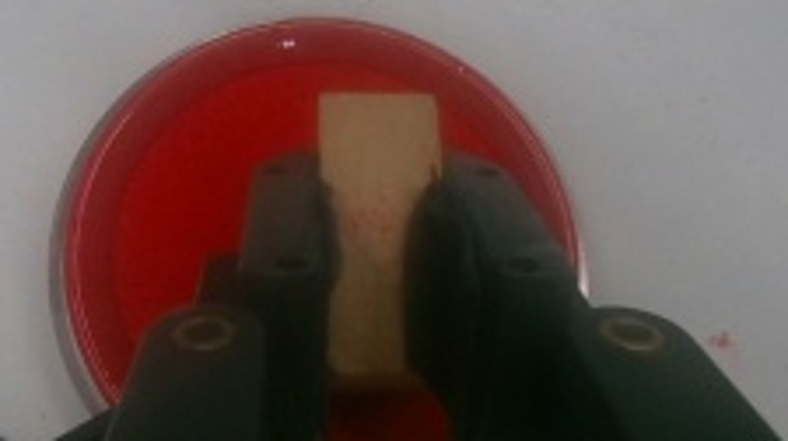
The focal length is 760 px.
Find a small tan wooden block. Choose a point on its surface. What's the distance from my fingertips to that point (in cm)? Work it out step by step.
Where the fingertips would meet: pixel (370, 254), depth ≈ 11.2 cm
Small tan wooden block: pixel (376, 127), depth ≈ 9.7 cm
Forward = object depth − fingertip depth = 9.7 − 11.2 = -1.5 cm
Right of the fingertips ≈ 0.0 cm
Down from the fingertips ≈ -1.7 cm
Straight-line distance = √(forward² + right² + down²) = √((-1.5)² + 0.0² + (-1.7)²) = 2.3 cm
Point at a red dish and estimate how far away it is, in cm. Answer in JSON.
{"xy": [215, 113], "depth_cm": 11.9}
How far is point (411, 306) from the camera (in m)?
0.09
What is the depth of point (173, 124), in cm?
11.8
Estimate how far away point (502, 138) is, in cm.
12.0
